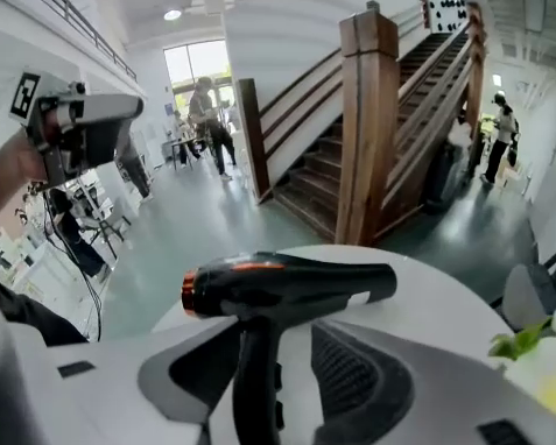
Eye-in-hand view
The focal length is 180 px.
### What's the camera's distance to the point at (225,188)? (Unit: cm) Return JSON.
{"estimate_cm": 266.1}

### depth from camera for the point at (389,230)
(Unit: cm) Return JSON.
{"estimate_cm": 133.7}

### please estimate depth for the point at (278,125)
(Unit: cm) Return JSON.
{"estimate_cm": 182.4}

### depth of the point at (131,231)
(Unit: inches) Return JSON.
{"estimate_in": 83.5}

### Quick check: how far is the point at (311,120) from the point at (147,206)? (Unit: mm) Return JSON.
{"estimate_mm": 2909}

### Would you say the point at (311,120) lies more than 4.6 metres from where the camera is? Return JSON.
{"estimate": false}

